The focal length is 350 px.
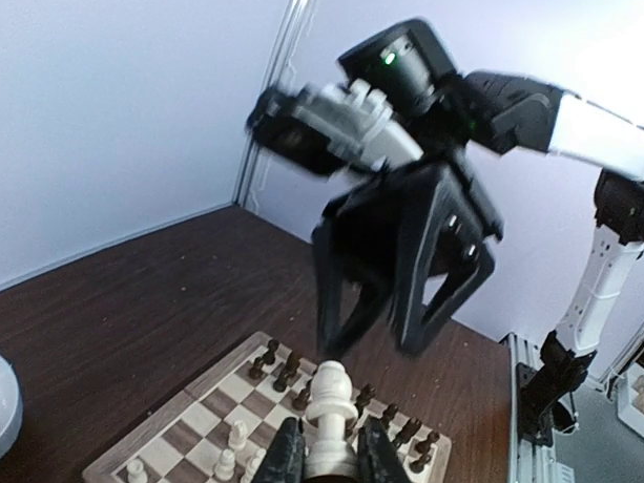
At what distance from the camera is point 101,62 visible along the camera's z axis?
1.289 ft

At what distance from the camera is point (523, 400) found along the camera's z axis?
19.05 inches

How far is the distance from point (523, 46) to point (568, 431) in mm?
704

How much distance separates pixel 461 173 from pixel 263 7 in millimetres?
670

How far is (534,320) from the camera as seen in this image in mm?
677

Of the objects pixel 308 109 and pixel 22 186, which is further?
pixel 22 186

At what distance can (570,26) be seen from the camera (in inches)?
18.65

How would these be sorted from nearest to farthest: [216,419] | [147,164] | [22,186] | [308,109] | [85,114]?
[308,109], [216,419], [22,186], [85,114], [147,164]

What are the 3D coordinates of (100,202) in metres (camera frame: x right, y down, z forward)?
(-0.369, -0.067, 0.510)

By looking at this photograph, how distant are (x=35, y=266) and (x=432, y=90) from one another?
0.576m

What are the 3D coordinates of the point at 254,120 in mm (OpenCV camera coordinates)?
(-31, -56, 157)

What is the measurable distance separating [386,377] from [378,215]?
35.9cm

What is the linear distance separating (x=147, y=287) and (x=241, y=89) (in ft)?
1.507

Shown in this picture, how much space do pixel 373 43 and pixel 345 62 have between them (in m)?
0.024

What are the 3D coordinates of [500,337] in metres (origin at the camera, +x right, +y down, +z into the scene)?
(0.407, 0.217, 0.717)

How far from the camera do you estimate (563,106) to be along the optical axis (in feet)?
0.736

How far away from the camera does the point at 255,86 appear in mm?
742

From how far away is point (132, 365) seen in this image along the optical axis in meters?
0.356

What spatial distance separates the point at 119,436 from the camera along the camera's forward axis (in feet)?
0.900

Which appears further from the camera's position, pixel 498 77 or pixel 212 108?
pixel 212 108

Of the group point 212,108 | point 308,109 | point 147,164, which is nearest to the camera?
point 308,109

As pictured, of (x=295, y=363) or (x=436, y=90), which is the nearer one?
(x=436, y=90)

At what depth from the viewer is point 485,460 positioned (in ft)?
1.227
